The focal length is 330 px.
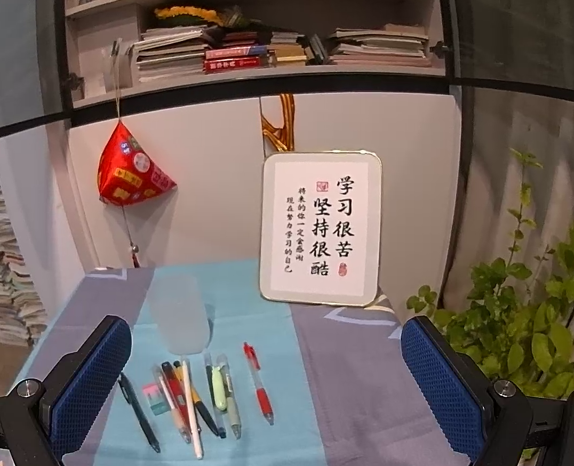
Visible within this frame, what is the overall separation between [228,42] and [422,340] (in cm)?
92.3

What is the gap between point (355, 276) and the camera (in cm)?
50.2

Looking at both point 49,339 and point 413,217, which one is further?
point 413,217

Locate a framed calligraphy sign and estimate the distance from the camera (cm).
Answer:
[320, 226], 51.3 cm

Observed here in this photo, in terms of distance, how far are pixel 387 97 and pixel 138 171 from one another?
2.028 ft

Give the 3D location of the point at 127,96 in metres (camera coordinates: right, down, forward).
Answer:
(-0.392, -0.339, 0.696)

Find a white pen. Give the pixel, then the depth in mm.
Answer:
(191,408), 329 mm

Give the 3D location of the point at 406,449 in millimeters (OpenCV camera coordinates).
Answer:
(127, 225, 272)

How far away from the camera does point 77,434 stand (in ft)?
0.20

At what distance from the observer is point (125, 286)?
1.898 feet

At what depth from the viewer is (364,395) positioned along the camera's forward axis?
0.35m

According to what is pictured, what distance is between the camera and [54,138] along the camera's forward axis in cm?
66.3

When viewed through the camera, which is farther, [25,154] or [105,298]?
[25,154]

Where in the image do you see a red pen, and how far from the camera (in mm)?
(259, 387), 371 mm

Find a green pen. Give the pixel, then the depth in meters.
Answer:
(219, 386), 0.357 meters

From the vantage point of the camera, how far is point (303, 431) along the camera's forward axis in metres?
0.31

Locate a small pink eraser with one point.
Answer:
(154, 398)

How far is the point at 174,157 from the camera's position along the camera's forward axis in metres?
0.76

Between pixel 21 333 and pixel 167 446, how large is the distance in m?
1.22

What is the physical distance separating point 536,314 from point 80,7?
1270mm

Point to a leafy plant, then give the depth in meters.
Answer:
[531, 316], 0.531 meters

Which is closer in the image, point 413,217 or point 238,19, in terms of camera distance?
point 238,19

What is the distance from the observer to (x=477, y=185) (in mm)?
854
